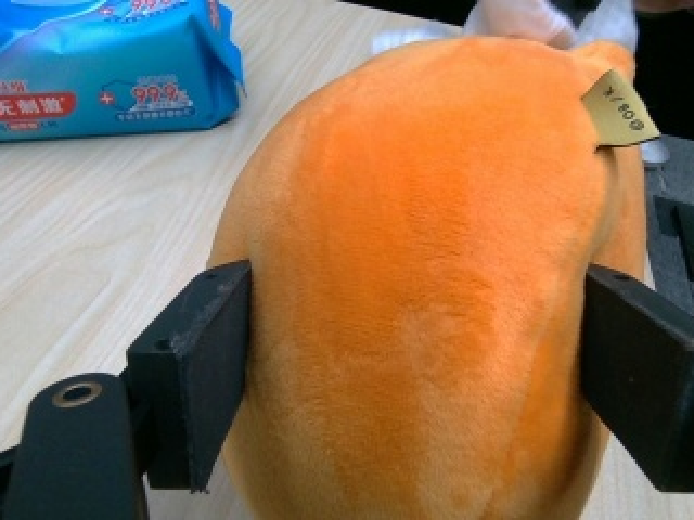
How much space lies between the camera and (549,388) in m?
0.074

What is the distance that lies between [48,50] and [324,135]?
0.197 metres

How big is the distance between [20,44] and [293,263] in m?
0.210

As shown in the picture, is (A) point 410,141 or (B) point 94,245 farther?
(B) point 94,245

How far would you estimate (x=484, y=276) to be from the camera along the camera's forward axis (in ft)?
0.231

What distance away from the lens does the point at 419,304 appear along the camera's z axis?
0.232 ft

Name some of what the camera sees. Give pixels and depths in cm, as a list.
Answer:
- plush (417, 293): 7.1 cm
- small yellowish tag (619, 107): 8.3 cm

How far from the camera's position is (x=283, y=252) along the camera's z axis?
0.267 feet

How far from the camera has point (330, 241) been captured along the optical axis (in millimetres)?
76

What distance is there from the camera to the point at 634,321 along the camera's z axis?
7.1 cm

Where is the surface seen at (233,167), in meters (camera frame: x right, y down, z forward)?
(-0.059, -0.048, 0.248)

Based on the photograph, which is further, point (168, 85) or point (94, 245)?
point (168, 85)

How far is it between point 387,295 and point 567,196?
3.4cm

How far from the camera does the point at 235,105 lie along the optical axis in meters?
0.269

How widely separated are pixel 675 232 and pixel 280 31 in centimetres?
136.0

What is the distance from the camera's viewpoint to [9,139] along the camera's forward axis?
0.241 meters

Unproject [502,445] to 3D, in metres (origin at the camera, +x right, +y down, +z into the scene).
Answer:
(0.023, 0.028, 0.069)

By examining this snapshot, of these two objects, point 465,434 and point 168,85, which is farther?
point 168,85
